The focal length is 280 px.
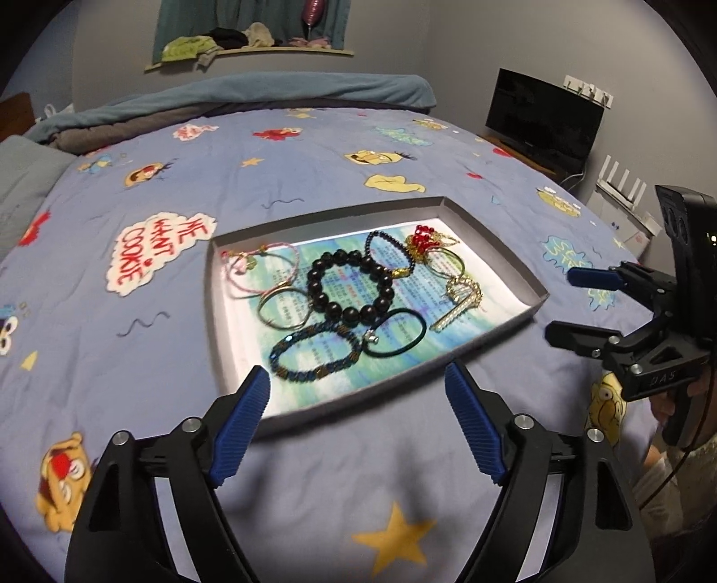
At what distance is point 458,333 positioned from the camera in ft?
0.755

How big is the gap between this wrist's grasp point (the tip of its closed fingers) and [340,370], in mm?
71

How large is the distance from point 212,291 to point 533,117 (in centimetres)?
172.2

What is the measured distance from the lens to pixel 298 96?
2.749ft

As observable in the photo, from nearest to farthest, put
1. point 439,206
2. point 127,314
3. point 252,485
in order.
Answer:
point 252,485 < point 127,314 < point 439,206

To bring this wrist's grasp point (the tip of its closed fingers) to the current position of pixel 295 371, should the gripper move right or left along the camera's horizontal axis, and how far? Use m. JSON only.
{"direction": "left", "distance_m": 0.046}

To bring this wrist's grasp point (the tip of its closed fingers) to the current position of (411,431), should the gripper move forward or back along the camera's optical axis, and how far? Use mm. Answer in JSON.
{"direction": "forward", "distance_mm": 40}

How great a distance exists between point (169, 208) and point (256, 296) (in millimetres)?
243

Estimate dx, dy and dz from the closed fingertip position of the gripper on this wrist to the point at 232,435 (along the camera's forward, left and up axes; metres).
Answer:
(-0.056, 0.040, -0.010)

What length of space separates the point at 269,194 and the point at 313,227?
0.436ft

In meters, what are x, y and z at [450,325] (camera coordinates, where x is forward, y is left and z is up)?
(0.237, -0.082, -0.026)

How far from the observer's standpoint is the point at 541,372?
0.204 meters

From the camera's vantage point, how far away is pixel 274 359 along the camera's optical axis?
0.639 ft

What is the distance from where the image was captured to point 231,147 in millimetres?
510

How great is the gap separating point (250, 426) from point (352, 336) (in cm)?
13.5

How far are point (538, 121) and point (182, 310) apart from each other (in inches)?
68.39

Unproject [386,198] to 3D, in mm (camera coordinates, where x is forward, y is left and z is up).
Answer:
(383, -39, 142)

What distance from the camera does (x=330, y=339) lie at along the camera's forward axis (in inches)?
8.50

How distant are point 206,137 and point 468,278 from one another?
71.9 centimetres

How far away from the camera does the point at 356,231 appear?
0.315 m

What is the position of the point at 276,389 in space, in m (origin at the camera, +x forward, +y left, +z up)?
(0.181, 0.058, -0.065)

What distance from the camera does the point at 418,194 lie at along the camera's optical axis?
401 mm

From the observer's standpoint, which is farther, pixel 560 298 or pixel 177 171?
pixel 177 171

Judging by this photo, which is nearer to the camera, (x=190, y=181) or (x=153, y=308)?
(x=153, y=308)

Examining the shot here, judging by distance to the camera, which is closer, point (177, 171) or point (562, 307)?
point (562, 307)

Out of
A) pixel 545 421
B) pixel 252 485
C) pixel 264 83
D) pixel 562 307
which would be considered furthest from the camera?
pixel 264 83

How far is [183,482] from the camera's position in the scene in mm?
48
